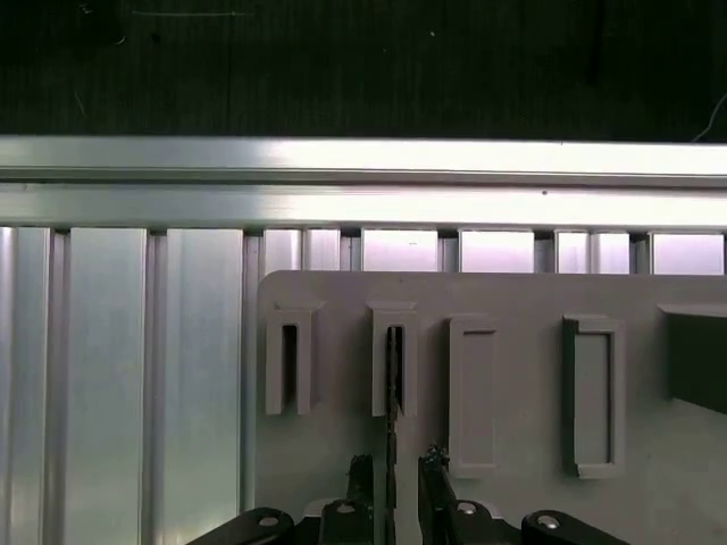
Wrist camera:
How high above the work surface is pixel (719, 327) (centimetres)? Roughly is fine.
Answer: Roughly 3 centimetres.
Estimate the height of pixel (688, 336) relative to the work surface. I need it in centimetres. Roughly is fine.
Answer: Roughly 2 centimetres.
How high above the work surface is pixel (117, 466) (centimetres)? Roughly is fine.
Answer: Roughly 0 centimetres.
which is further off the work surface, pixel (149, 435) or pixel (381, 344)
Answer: Pixel (381, 344).
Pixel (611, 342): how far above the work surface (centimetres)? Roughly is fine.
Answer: Roughly 2 centimetres.
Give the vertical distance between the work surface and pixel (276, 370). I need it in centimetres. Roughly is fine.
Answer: Roughly 3 centimetres.
